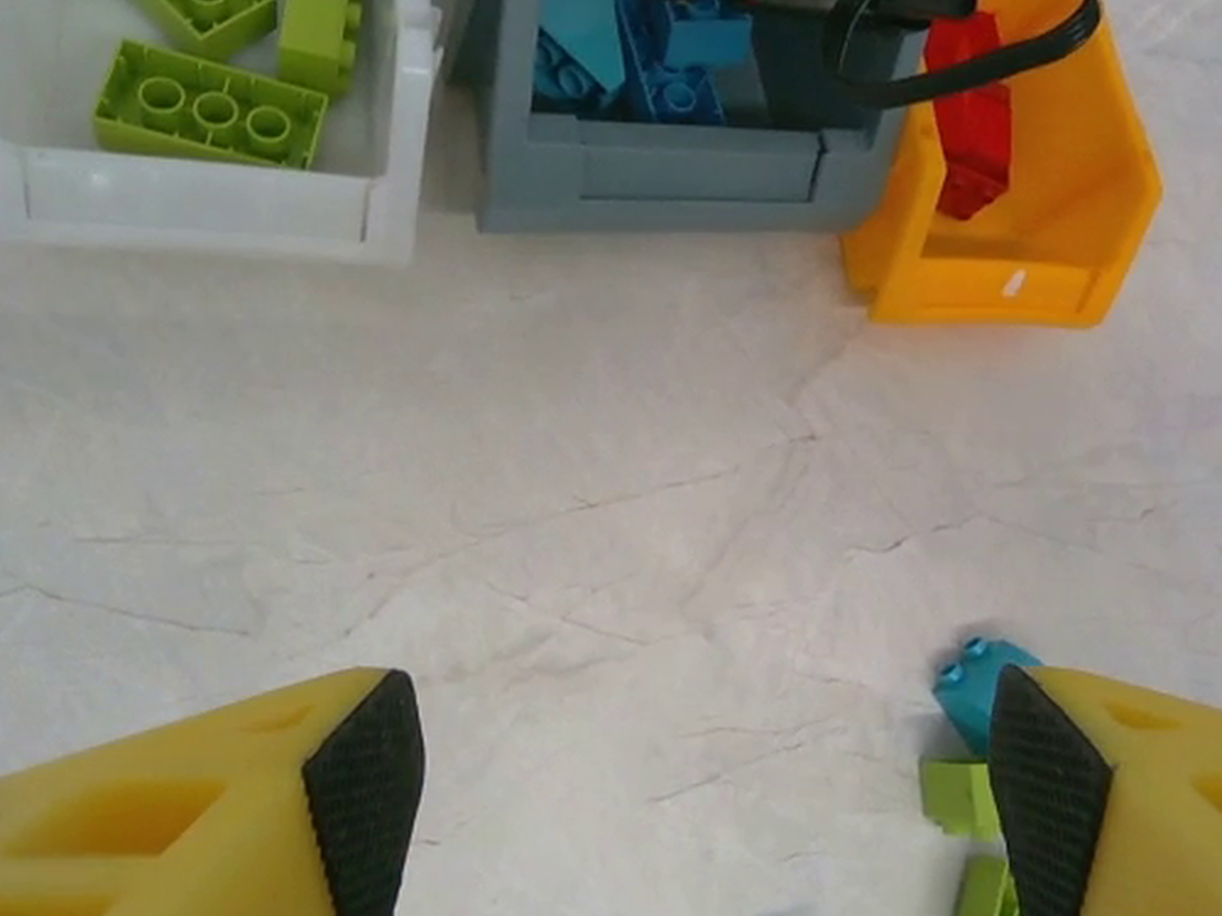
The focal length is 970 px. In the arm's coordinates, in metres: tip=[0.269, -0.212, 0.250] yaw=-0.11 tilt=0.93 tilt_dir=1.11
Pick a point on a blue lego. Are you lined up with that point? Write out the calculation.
Blue lego: at (966, 684)
Spot straight below the gripper: (382, 750)
Gap right in the image ≈ 0.203 m
Gap up in the image ≈ 0.022 m
Image right, in the arm's axes = (cos(yaw), sin(yaw)) = (cos(-0.11), sin(-0.11)) = (0.994, -0.110)
Image up, in the arm's axes = (-sin(yaw), cos(yaw)) = (0.110, 0.994)
Move = gap right × image right + gap up × image up = 0.203 × (0.994, -0.110) + 0.022 × (0.110, 0.994) = (0.204, 0.000) m
Goal = tip + move = (0.269, -0.212) + (0.204, 0.000) = (0.473, -0.212) m
Length of the move = √(0.204² + 0.000²) = 0.204 m
Lined up (within 0.02 m)? 0.204 ≥ 0.02, so no
